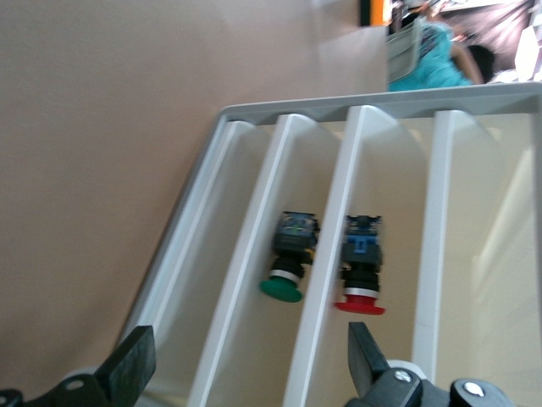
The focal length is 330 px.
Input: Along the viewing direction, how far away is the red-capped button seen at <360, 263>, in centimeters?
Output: Approx. 25.7cm.
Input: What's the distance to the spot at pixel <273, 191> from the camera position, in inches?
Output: Approx. 11.2in.
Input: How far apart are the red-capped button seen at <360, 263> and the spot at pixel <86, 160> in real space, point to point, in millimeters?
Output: Approx. 213mm.
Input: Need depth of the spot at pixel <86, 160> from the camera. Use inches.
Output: Approx. 8.8in.
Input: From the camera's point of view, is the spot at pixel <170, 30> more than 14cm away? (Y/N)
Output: Y.
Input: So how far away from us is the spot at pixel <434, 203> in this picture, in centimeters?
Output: Approx. 22.2cm.
